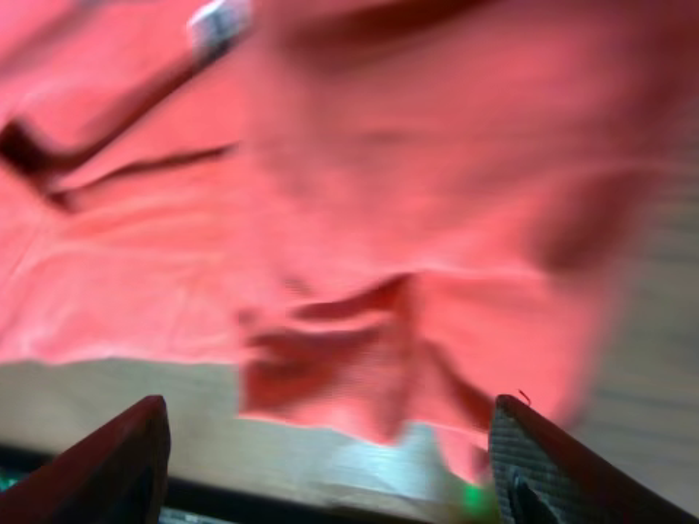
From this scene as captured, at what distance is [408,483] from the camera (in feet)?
0.91

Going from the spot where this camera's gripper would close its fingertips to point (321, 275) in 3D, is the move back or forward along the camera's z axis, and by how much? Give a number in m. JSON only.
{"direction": "forward", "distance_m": 0.093}

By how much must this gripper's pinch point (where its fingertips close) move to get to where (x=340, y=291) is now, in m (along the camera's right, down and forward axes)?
(0.001, -0.022, 0.097)

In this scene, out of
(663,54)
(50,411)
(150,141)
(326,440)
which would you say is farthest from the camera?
(50,411)

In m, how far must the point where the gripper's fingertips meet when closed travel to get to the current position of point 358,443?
0.18

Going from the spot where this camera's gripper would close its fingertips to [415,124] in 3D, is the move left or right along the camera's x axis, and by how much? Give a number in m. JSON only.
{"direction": "right", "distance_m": 0.025}

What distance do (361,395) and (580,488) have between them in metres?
0.16

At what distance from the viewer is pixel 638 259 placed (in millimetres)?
158

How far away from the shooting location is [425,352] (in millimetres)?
202

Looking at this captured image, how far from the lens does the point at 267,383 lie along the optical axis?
0.763 ft

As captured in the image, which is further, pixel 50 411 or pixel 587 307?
pixel 50 411

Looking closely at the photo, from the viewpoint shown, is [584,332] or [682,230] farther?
[584,332]

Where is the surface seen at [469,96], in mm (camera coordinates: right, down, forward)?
(35, -48, 139)

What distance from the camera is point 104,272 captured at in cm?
21.6

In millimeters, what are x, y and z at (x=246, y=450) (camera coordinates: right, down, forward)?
(-66, 120, 298)

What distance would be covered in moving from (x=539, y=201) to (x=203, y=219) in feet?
0.41

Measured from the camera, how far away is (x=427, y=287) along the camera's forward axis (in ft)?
0.60

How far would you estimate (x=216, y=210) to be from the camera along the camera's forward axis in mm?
183

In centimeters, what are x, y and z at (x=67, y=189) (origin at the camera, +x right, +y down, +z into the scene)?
(-12.1, -3.1, 19.5)

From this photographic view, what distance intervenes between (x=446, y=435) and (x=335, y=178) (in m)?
0.14

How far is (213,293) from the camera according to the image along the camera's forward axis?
208 millimetres

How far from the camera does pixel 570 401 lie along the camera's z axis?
0.20m

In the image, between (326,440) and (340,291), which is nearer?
(340,291)

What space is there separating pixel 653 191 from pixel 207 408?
24.5 centimetres

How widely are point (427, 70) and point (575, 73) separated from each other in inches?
1.55

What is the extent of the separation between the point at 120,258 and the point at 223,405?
0.11m

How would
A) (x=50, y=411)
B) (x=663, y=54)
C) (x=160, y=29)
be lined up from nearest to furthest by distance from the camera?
1. (x=663, y=54)
2. (x=160, y=29)
3. (x=50, y=411)
